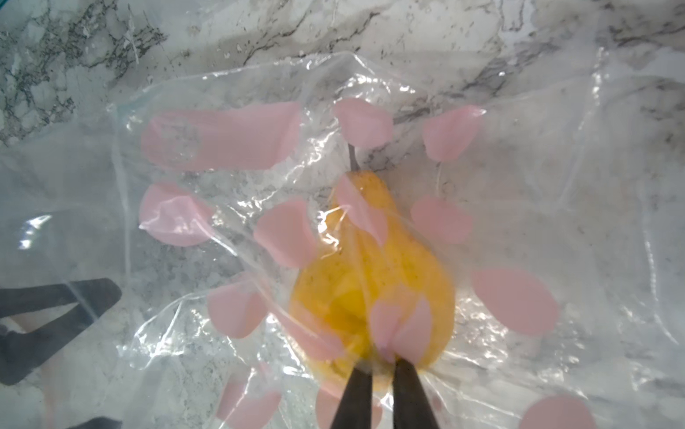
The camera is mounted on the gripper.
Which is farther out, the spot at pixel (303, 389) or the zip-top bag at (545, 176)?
The spot at pixel (303, 389)
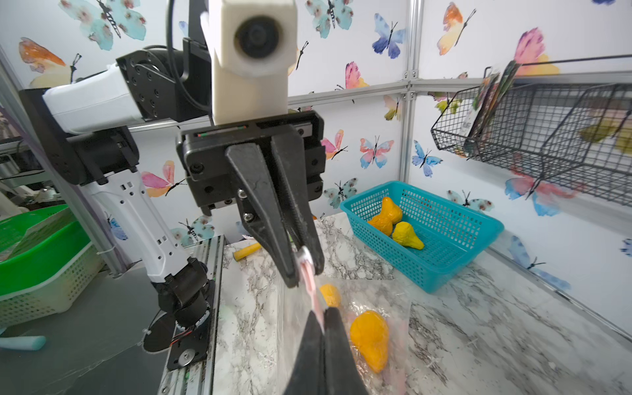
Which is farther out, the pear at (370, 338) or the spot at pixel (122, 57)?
The pear at (370, 338)
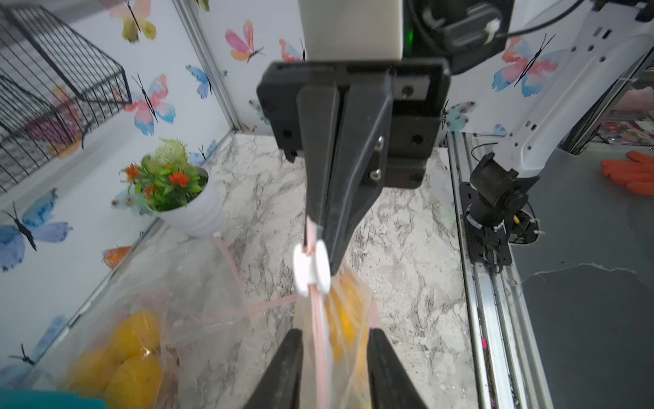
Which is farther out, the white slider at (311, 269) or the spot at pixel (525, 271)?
The spot at pixel (525, 271)
